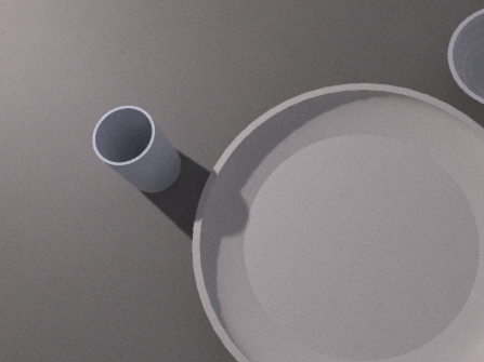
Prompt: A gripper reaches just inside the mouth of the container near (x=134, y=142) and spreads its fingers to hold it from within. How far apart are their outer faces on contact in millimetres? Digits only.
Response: 36

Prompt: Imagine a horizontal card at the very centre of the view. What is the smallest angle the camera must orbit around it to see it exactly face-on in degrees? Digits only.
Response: 23

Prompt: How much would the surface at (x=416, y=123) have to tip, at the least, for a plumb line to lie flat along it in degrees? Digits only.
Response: 67

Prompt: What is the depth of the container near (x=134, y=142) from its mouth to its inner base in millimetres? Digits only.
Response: 48

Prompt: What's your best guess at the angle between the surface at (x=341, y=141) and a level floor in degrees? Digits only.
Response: 1

